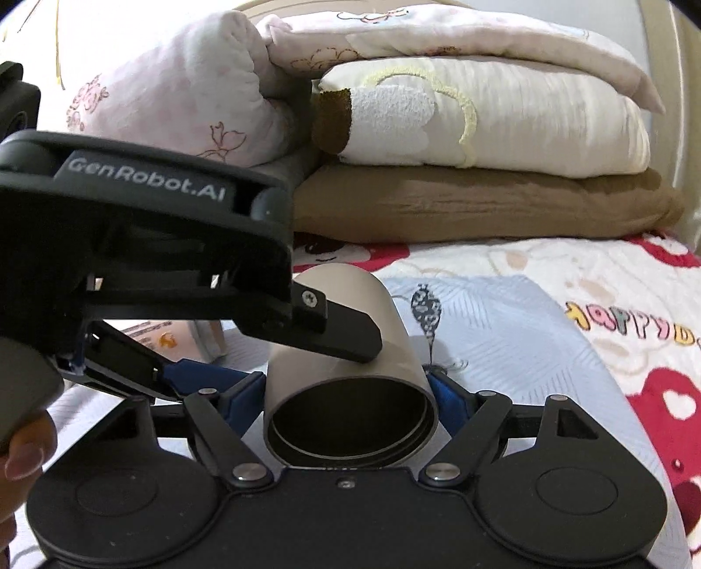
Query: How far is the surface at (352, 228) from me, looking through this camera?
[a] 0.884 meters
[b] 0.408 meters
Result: [b]
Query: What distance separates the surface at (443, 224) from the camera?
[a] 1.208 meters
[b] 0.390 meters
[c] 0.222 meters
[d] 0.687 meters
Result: [b]
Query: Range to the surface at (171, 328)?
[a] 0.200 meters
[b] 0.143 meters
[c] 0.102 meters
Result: [a]
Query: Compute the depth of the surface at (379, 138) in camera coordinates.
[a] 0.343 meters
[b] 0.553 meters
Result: [a]
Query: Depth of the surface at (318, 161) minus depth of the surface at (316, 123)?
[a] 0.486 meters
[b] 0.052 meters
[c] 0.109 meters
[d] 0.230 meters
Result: [c]
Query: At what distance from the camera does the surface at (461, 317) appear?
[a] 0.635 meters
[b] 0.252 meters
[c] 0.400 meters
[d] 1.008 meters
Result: [b]
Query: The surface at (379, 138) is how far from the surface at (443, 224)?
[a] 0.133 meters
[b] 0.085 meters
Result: [a]
